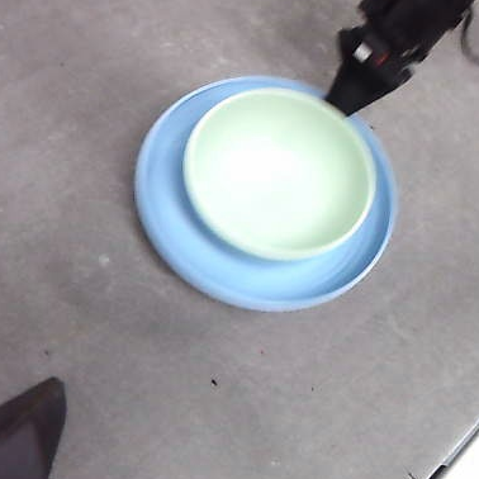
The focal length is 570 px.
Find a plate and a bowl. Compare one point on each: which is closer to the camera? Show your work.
Plate: at (246, 280), depth: about 44.0 cm
Bowl: at (278, 172), depth: about 48.8 cm
Depths: 44.0 < 48.8
Closer: plate
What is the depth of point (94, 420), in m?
0.41
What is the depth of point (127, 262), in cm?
46.8
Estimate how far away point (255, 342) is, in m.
0.45
